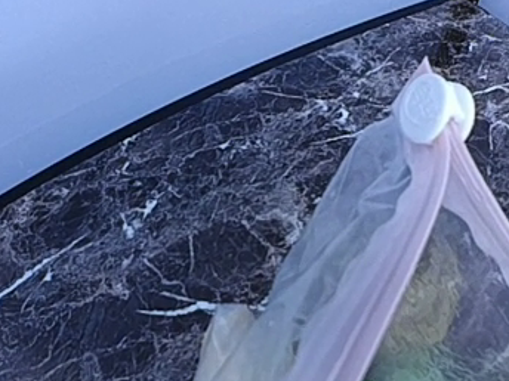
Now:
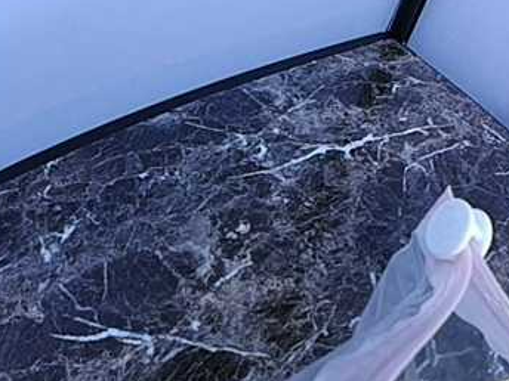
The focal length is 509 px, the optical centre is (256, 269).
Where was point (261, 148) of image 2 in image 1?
[342, 112]
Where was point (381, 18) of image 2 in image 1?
out of view
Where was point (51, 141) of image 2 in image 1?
[126, 119]
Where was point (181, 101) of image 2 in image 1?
[257, 70]
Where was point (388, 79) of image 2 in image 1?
[463, 37]
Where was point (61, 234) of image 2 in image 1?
[143, 209]
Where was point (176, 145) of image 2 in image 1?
[256, 114]
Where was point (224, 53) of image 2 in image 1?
[295, 21]
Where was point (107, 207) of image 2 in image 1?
[189, 180]
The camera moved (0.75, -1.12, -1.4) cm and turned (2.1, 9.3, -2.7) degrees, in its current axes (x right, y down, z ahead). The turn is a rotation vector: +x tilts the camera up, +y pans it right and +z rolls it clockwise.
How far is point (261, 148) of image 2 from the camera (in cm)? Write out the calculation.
Match in image 1: (342, 112)
Lens distortion: too large to triangulate
Depth by eye ≈ 52.6 cm
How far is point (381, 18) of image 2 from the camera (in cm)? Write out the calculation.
Match in image 1: out of view, so can't triangulate
Depth by eye ≈ 72.6 cm
